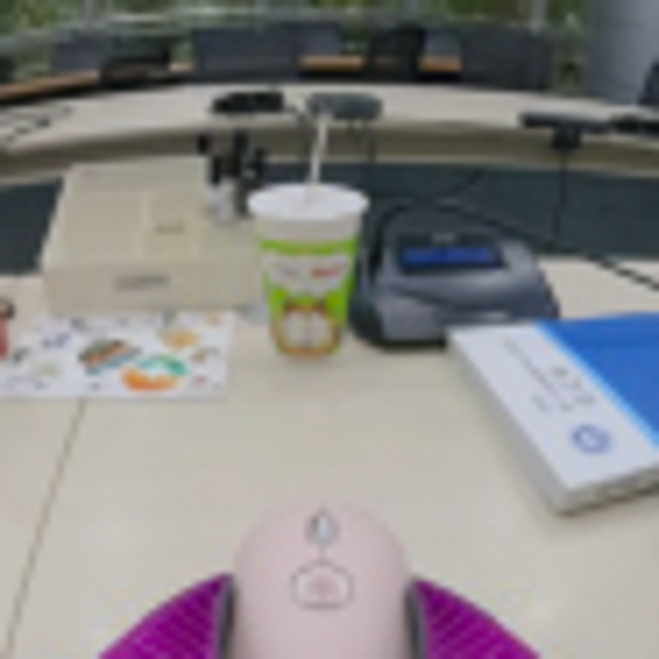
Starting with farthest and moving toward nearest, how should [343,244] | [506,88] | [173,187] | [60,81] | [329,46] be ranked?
[329,46] → [60,81] → [506,88] → [173,187] → [343,244]

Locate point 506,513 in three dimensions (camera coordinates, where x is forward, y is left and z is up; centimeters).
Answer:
(36.8, -11.2, -11.5)

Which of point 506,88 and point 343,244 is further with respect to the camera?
point 506,88

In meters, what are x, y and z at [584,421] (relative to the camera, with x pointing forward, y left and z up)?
(0.406, -0.179, -0.063)

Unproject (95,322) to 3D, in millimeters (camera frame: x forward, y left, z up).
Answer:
(576, 228, 8)

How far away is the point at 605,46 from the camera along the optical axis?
3.538 meters

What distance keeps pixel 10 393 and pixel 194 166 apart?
31.4cm

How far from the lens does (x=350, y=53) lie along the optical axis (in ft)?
15.390

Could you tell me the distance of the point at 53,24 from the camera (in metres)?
4.259

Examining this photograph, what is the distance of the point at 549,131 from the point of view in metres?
1.614

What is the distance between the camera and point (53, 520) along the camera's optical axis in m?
0.348

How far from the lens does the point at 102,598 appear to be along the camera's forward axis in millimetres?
300

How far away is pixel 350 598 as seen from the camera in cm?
13.1

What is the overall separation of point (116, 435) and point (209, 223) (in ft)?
0.871

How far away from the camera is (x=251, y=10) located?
4.584m

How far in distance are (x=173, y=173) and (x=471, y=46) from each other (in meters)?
2.658

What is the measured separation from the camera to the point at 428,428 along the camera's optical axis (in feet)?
1.458

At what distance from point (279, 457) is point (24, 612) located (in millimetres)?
198

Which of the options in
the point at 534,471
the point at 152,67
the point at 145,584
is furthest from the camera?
the point at 152,67

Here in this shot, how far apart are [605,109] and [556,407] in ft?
6.880

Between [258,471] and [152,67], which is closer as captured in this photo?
[258,471]

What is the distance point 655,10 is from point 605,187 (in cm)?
201.0
